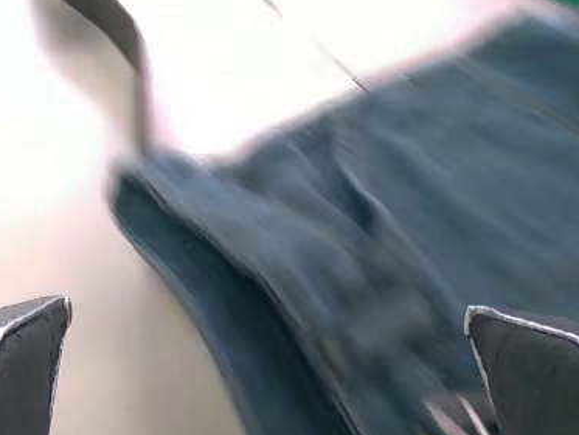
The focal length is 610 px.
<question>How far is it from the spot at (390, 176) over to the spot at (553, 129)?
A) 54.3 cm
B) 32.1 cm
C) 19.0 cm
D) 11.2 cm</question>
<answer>D) 11.2 cm</answer>
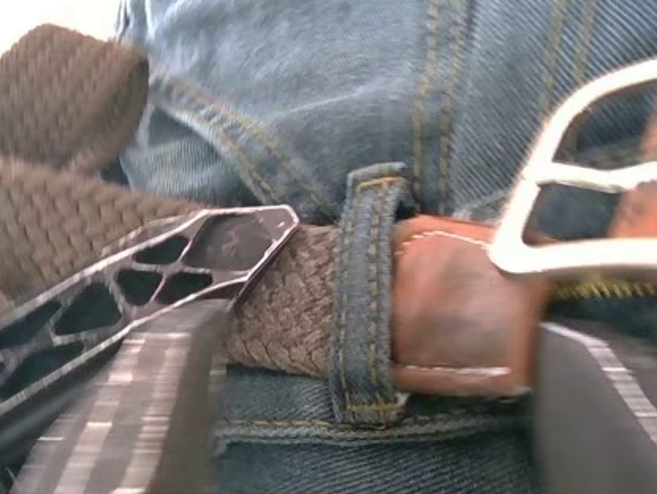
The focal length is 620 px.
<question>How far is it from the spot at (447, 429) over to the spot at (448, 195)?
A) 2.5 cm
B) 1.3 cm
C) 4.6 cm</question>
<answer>C) 4.6 cm</answer>
